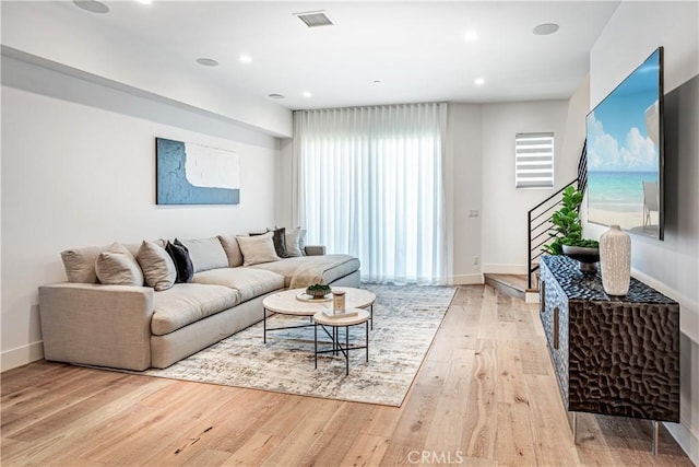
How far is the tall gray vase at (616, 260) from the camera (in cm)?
244.5
